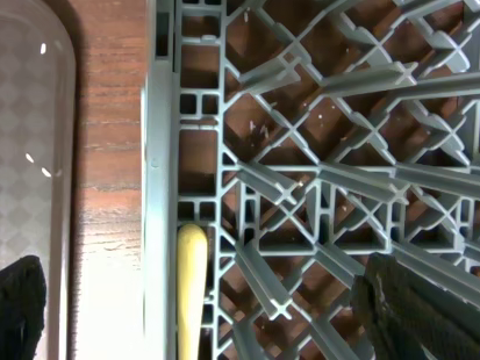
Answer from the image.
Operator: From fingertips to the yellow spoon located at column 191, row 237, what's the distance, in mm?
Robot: 132
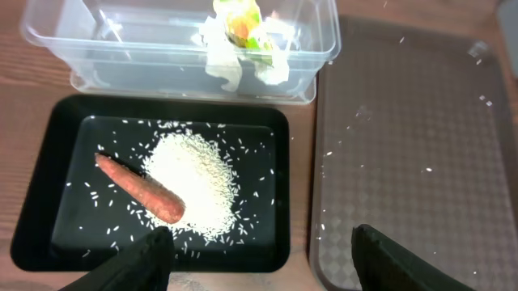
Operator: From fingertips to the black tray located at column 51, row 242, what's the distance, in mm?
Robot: 309
